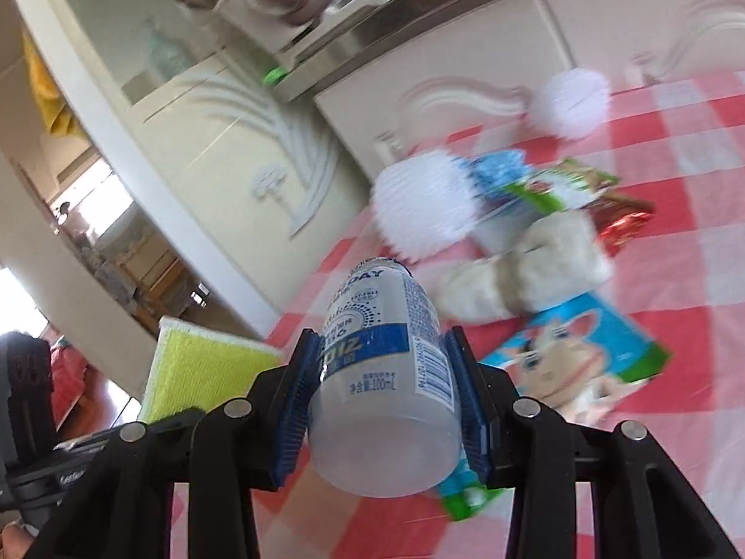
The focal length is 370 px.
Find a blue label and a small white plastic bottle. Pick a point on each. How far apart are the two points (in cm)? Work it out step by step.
Blue label: pixel (382, 339), depth ≈ 9.4 cm
Small white plastic bottle: pixel (382, 420), depth ≈ 7.4 cm
Offset across the image ≈ 1.4 cm
Depth offset = 9.4 - 7.4 = 2.0 cm
Total distance = √(offset across the image² + depth offset²) = √(1.4² + 2.0²) = 2.4 cm
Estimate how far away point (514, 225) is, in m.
0.26
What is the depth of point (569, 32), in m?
0.32
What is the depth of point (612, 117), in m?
0.29
